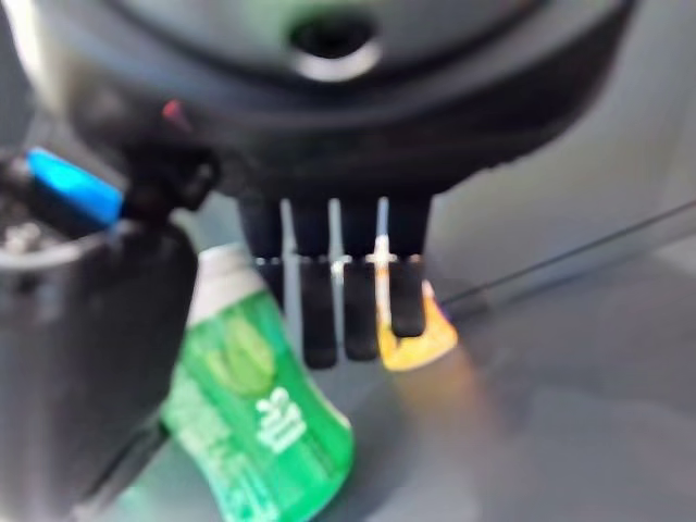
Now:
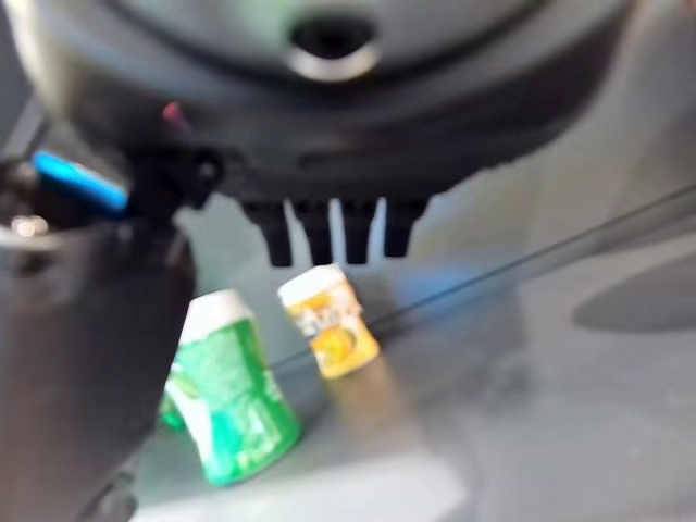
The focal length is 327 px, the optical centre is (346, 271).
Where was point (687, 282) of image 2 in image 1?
out of view
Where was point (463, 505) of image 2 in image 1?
out of view
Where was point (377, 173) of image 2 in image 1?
on the gripper
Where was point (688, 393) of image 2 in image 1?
out of view
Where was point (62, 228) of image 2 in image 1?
on the gripper
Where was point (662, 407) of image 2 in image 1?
out of view
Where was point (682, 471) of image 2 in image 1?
out of view
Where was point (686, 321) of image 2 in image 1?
out of view
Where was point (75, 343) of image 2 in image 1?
on the gripper
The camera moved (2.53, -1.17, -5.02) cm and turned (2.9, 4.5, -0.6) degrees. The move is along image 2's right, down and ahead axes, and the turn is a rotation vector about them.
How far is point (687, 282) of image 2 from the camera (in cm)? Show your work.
In image 1: out of view, so can't triangulate
Estimated depth: about 12.1 cm
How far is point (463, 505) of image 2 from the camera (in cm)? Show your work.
In image 1: out of view, so can't triangulate
Estimated depth: about 7.0 cm
